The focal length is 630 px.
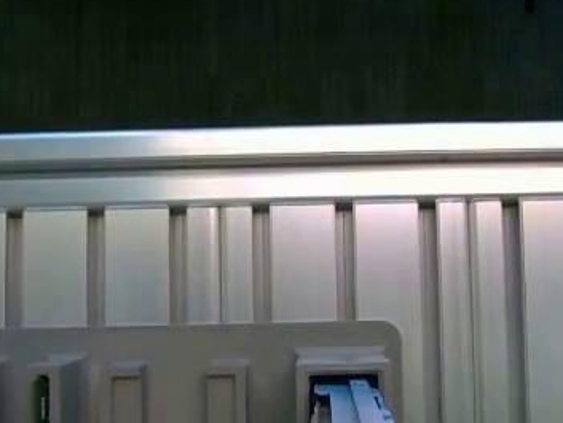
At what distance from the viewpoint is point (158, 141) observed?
309 millimetres

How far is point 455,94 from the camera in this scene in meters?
1.13

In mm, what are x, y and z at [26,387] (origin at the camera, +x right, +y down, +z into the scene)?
(-117, 81, 293)

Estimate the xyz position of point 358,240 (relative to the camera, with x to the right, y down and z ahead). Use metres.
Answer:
(0.037, 0.014, 0.299)

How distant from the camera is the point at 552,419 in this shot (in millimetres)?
283

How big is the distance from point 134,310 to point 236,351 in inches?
2.11

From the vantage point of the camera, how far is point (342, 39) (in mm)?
1156

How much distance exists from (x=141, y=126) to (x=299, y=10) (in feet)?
1.17

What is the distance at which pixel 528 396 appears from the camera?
0.28 meters

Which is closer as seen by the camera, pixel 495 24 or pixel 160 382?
pixel 160 382

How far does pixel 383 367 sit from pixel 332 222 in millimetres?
75

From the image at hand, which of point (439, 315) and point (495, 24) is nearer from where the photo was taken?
point (439, 315)

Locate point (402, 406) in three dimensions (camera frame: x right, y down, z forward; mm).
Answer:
(56, 90, 284)

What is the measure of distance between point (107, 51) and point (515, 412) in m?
1.06

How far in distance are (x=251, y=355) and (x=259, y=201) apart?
72 millimetres

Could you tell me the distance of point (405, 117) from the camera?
44.59 inches

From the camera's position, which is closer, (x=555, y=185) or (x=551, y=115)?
(x=555, y=185)

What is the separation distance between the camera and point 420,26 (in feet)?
3.77

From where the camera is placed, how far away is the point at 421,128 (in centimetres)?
30.2

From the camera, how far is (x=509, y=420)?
284 mm

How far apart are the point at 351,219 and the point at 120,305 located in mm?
117
